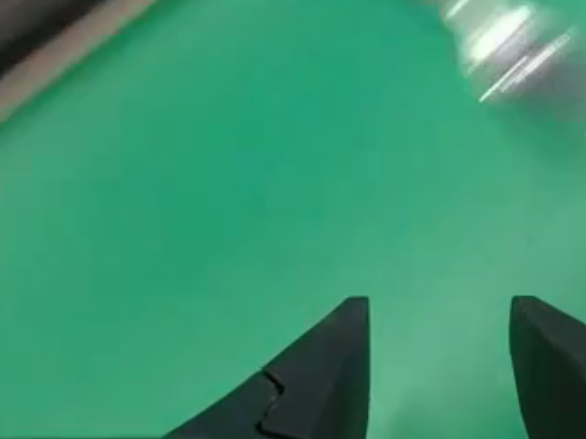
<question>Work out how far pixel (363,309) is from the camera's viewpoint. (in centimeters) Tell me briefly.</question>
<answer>Along the camera's viewing axis, pixel (363,309) is 9.8 centimeters out.</answer>
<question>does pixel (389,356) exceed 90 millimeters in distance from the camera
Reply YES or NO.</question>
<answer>YES</answer>
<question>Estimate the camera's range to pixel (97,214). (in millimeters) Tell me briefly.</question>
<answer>The camera is separated from pixel (97,214) by 204 millimeters.</answer>
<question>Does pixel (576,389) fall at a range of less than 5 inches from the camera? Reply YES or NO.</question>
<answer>YES</answer>
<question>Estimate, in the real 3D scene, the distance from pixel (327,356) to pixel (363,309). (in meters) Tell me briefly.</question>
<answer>Measured in 3D, the distance from pixel (327,356) to pixel (363,309) is 0.020 meters.</answer>
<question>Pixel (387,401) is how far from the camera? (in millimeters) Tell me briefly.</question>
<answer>Pixel (387,401) appears at a camera distance of 158 millimeters.</answer>
